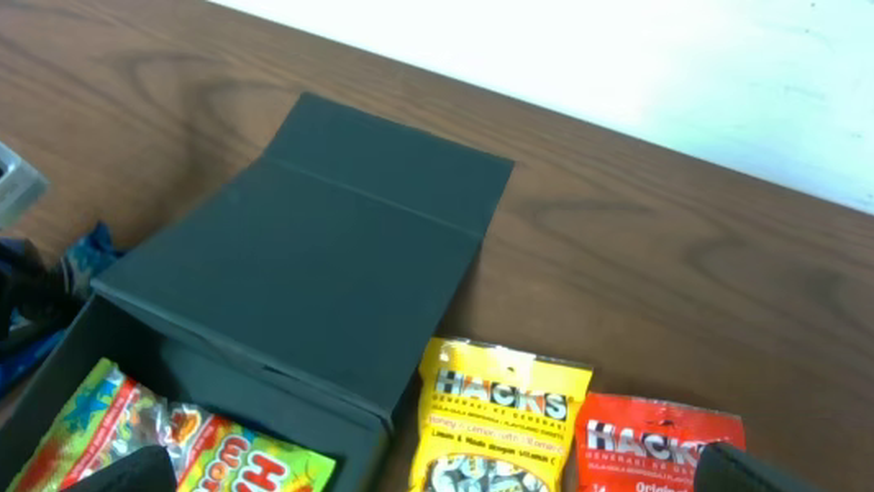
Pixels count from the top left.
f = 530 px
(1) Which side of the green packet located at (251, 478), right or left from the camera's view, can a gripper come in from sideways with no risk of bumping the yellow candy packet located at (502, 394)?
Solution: left
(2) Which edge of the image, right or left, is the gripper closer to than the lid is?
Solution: right
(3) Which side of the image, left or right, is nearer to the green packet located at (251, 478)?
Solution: left
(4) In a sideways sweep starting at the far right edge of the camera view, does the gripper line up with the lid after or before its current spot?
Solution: after
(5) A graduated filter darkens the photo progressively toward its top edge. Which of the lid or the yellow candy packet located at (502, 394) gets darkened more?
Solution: the lid
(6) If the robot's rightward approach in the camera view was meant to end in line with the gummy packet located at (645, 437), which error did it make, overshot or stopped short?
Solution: stopped short
